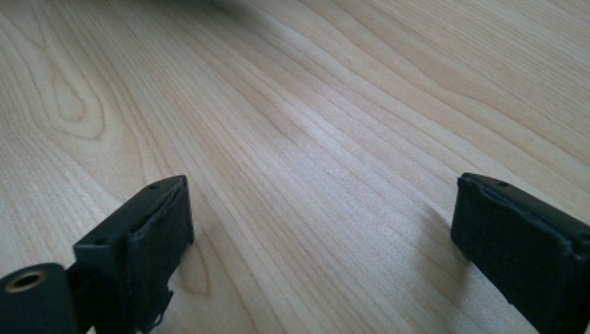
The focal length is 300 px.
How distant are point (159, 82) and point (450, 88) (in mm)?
125

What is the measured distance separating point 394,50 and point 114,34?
13.4 centimetres

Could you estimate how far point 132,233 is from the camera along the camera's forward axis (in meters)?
0.056

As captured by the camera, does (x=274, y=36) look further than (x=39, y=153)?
Yes

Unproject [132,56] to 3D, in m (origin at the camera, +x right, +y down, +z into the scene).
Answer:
(-0.074, -0.051, 0.138)

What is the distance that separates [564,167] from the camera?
4.38 inches

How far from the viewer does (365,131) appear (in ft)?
0.388

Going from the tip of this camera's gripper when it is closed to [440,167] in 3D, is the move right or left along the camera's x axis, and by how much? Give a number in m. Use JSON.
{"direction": "right", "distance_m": 0.045}

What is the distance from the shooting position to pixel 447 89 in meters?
0.129

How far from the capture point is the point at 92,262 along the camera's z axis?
52mm

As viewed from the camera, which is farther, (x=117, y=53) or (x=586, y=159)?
(x=117, y=53)

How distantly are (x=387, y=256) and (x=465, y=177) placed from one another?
0.034m

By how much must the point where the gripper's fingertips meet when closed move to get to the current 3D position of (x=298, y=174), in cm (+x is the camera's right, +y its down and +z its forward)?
(-0.7, -0.4, -0.3)

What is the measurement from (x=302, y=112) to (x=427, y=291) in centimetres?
7.7

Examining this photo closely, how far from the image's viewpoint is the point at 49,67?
135 mm

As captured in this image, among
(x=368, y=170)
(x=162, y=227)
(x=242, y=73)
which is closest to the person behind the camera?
(x=162, y=227)

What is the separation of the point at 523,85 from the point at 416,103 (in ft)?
0.164

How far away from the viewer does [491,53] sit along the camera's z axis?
13.9cm

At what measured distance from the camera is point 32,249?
9.6 cm

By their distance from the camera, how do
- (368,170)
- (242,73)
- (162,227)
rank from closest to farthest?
(162,227)
(368,170)
(242,73)

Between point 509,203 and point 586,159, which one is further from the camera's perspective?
point 586,159

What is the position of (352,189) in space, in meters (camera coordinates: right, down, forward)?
(0.020, 0.008, 0.106)

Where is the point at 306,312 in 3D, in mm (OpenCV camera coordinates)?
(4, 42, 88)

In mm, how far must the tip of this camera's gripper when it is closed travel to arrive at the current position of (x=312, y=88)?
43

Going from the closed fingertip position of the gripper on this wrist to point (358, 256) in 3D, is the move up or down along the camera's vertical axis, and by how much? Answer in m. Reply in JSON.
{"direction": "down", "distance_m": 0.022}

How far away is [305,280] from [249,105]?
0.072m

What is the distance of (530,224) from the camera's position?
0.062 meters
